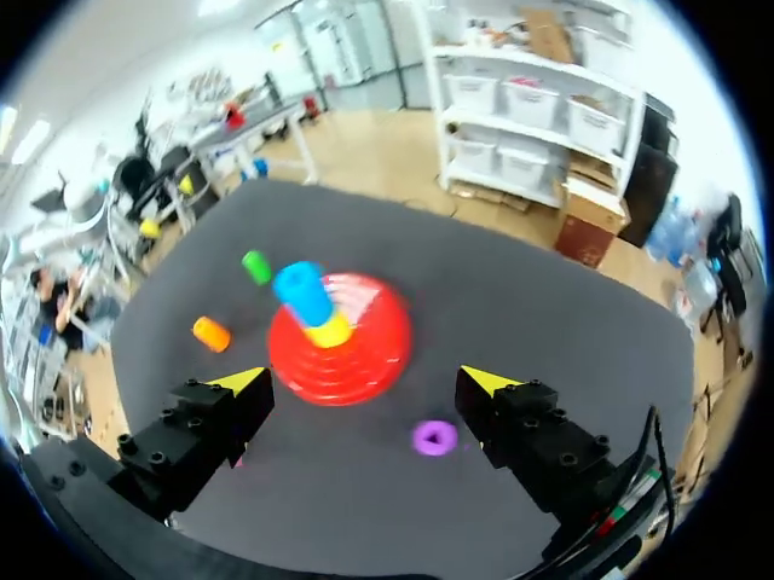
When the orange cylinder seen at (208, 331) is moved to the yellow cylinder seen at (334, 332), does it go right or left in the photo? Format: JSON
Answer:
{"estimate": "right"}
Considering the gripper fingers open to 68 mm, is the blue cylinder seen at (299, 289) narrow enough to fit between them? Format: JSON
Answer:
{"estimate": true}
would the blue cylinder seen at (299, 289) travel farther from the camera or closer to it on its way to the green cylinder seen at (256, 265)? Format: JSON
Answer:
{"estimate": "farther"}
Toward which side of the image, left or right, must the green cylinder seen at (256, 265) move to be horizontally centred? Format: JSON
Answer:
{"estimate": "right"}
